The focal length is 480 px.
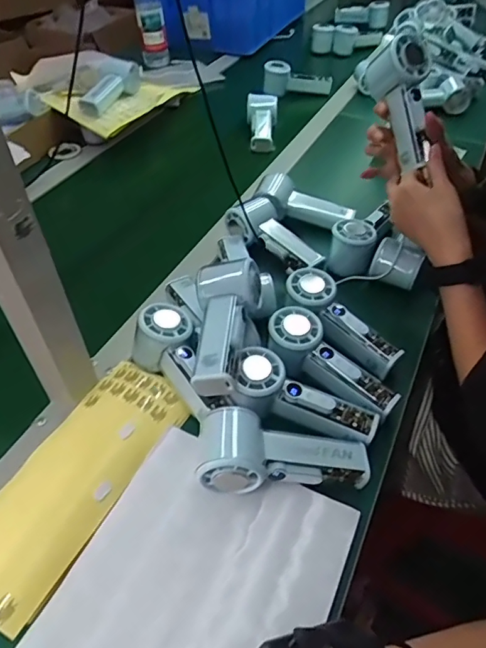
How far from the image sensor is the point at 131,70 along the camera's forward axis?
0.878m

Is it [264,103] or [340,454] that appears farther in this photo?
[264,103]

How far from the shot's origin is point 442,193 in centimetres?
50.7

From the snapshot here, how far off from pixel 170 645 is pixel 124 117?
30.52 inches

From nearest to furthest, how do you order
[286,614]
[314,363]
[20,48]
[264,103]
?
[286,614] → [314,363] → [264,103] → [20,48]

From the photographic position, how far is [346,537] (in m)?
0.402

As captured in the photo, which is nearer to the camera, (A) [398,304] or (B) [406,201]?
(B) [406,201]

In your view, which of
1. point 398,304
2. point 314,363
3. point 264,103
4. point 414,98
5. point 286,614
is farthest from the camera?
point 264,103

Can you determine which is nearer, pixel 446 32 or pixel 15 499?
pixel 15 499

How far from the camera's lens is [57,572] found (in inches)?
14.83

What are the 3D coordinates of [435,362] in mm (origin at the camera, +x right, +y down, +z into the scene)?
(287, 58, 708)

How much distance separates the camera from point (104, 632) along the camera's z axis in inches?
13.56

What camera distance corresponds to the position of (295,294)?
53.6 cm

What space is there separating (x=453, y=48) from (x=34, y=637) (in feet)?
4.110

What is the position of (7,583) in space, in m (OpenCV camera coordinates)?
(-0.180, 0.198, 0.363)

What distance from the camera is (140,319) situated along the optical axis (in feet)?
1.636

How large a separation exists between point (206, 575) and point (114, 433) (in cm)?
15.2

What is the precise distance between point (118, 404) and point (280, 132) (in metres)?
0.743

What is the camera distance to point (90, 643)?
0.340 m

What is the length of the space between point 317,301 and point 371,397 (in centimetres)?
12.4

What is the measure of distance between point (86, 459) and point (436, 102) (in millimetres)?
926

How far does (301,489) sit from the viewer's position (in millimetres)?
428

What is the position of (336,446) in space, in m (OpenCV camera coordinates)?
(0.086, 0.112, 0.437)
